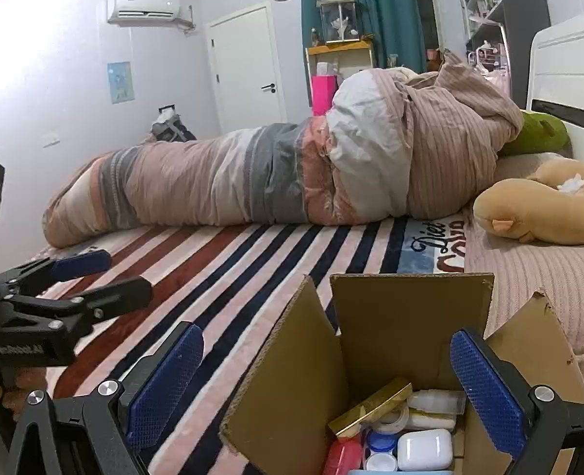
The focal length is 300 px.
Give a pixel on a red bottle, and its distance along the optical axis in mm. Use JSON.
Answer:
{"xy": [341, 462], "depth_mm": 208}

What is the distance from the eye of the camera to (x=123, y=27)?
2046mm

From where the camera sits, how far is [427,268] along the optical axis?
19.71 inches

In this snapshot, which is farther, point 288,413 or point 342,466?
point 342,466

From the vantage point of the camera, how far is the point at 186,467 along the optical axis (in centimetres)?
24.2

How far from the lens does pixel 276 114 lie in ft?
10.65

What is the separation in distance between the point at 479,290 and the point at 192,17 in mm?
4008

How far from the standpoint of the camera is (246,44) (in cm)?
295.5

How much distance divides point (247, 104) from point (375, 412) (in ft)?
11.84

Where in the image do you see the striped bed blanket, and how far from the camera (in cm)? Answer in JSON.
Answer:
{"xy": [237, 270], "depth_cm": 62.1}

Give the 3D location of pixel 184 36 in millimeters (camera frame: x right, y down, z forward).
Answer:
(-1332, -2344, 2784)

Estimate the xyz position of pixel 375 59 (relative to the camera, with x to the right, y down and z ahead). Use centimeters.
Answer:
(74.6, -170.7, 240.4)

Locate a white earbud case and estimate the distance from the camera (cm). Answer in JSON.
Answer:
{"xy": [424, 449], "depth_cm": 20.3}

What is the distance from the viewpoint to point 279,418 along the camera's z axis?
0.17 meters

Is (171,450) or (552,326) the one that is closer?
(552,326)

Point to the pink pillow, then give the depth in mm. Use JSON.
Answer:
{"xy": [567, 294], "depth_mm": 228}

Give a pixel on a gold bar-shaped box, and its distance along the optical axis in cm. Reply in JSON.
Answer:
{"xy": [370, 406], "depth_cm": 23.8}

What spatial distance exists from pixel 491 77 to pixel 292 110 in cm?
235.7

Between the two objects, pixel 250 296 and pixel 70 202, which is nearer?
pixel 250 296

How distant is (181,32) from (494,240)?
12.197 ft

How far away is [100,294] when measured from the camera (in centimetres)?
13.7

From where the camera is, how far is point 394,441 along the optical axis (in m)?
0.23

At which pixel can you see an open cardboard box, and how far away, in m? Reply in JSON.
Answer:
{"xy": [402, 323], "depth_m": 0.228}
